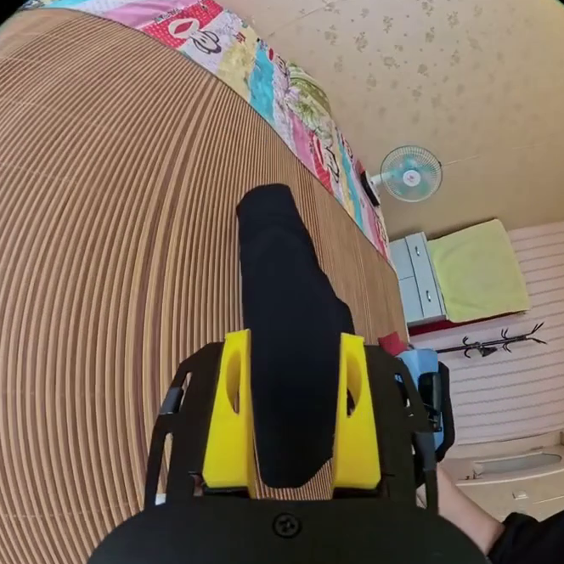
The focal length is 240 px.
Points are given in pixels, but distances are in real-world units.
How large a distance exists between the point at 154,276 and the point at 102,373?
0.256ft

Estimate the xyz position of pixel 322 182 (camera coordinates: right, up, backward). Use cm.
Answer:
(9.9, 26.3, -60.3)

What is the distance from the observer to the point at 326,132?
2.386 feet

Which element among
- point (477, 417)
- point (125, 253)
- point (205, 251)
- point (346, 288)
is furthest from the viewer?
point (477, 417)

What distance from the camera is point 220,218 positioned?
0.242 meters

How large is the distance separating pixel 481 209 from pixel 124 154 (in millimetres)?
2175

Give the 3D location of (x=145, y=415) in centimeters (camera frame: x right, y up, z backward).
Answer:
(-9.0, -8.0, -12.3)

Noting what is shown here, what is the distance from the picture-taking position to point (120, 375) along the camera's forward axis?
0.122m

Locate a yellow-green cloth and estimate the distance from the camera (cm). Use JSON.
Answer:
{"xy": [477, 271], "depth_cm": 150.3}

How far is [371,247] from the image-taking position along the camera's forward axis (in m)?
0.819

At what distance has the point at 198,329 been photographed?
0.180 metres

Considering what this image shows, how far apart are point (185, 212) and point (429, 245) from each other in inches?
82.11

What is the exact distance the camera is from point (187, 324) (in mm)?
175

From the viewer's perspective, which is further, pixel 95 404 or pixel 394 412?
pixel 95 404

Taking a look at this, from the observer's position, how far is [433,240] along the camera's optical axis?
70.64 inches

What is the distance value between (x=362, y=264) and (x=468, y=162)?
1219 millimetres

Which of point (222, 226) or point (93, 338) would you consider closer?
point (93, 338)

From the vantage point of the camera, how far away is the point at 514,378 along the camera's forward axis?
1236mm
